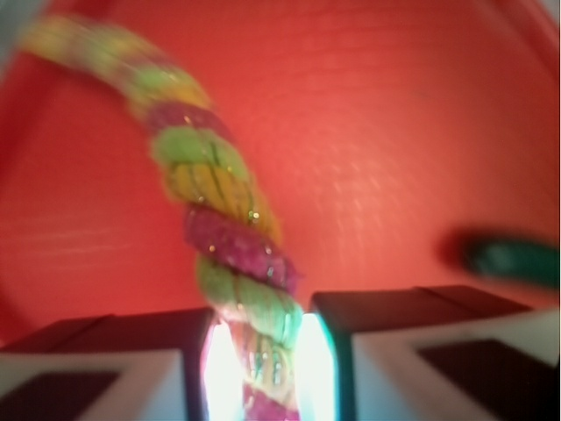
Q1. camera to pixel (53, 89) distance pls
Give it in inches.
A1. Depth: 4.7in.

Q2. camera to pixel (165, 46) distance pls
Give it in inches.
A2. Depth: 4.5in.

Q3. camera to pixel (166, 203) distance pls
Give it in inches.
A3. Depth: 5.0in.

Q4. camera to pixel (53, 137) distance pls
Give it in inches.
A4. Depth: 4.8in.

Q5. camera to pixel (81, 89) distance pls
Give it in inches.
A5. Depth: 4.7in.

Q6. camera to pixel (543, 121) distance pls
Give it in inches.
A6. Depth: 4.5in.

